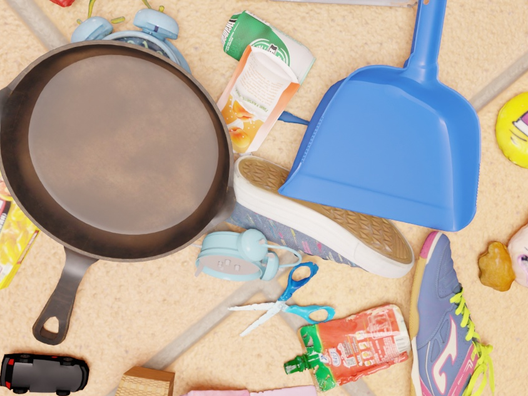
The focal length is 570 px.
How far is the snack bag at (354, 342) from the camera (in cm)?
68.9
